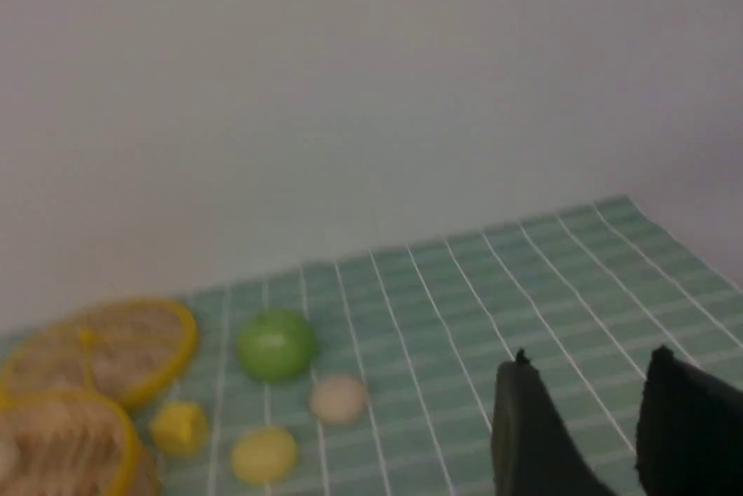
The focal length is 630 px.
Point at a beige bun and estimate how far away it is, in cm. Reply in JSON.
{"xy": [336, 398], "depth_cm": 58.2}
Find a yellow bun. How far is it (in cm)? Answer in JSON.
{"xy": [264, 454], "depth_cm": 53.6}
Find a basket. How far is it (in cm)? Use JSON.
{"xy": [108, 419], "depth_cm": 57.6}
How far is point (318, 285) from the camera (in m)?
0.83
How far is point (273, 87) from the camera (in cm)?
70.2
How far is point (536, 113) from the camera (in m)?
0.76
